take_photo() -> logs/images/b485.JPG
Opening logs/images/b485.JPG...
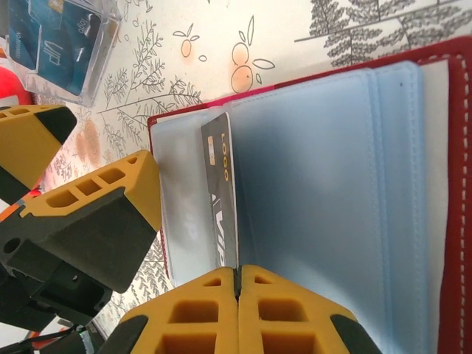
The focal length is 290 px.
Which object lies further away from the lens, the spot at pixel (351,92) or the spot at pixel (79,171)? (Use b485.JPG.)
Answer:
Probably the spot at pixel (79,171).
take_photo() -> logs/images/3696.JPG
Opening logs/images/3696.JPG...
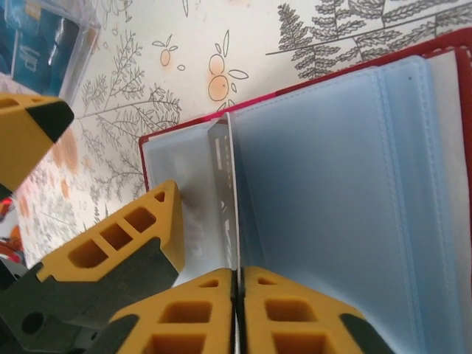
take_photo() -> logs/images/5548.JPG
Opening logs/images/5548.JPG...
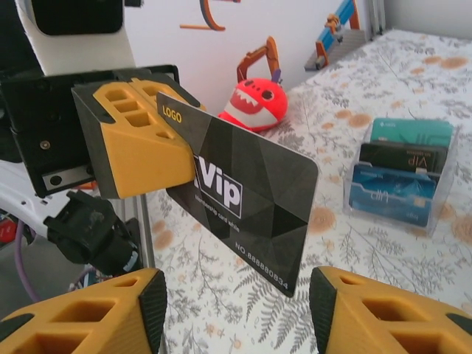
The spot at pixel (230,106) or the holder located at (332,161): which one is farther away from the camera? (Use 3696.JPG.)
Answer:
I'd go with the spot at pixel (230,106).
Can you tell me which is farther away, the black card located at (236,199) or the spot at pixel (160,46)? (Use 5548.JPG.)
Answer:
My answer is the spot at pixel (160,46).
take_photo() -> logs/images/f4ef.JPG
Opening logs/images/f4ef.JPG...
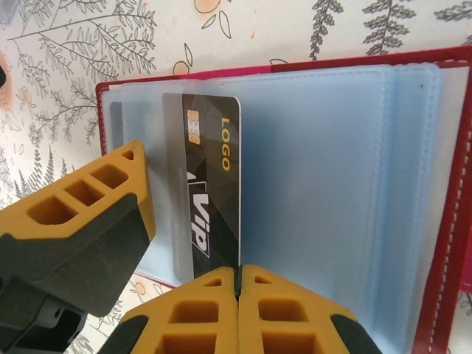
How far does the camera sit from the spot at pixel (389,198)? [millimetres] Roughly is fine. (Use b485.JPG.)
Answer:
I'd estimate 77 mm.
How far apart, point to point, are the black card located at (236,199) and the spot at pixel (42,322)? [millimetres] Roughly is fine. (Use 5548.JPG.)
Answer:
Around 65 mm.
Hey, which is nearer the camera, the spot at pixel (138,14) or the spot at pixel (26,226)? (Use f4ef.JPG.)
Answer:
The spot at pixel (26,226).
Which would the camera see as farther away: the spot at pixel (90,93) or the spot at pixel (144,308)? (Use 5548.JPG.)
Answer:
The spot at pixel (90,93), I'd say.
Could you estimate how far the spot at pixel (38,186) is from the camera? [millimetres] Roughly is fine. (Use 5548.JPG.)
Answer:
Its depth is about 160 mm.
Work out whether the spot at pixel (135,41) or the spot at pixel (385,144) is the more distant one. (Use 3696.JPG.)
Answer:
The spot at pixel (135,41) lies farther out.
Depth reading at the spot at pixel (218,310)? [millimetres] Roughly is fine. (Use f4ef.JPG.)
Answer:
Close to 67 mm.
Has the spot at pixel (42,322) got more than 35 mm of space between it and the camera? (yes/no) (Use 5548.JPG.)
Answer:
Yes.
